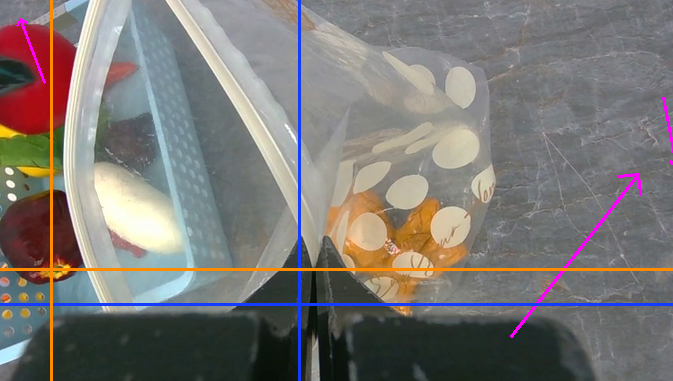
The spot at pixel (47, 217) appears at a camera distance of 13.0 inches.
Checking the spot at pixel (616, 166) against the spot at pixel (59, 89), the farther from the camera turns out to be the spot at pixel (616, 166).
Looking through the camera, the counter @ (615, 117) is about 12.3 inches away.
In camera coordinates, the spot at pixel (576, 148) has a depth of 12.3 inches.
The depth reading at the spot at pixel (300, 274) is 4.0 inches.
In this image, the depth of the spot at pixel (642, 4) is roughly 12.9 inches.
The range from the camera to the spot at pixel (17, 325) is 12.8 inches.
